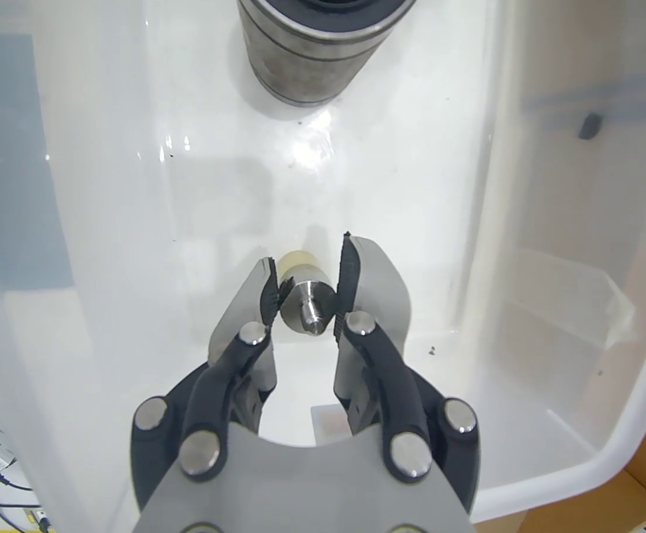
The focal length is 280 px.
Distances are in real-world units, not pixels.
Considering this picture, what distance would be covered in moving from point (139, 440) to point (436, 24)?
0.648ft

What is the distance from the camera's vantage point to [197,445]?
0.186 ft

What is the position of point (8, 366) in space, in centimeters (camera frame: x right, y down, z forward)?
(-7.8, 2.5, 6.3)

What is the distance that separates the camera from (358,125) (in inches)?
5.47

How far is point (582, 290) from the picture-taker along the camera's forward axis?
0.109 metres

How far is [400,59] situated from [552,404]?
7.00 inches

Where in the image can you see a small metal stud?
[302,309]

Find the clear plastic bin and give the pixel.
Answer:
(509,136)

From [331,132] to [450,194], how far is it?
0.075 meters

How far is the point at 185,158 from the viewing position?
13.1 centimetres

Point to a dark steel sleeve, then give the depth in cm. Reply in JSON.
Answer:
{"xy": [317, 49], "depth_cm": 6.9}

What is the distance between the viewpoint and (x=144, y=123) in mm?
121

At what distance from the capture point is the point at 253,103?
0.421 feet

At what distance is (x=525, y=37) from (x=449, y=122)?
0.050 metres

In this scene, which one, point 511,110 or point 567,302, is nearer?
point 567,302

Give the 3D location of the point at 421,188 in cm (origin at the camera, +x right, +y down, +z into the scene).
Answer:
(5.3, -4.3, 15.4)

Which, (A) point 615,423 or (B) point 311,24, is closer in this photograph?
(B) point 311,24

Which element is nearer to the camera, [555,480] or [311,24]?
[311,24]

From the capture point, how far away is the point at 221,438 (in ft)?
0.194

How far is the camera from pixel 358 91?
134 mm
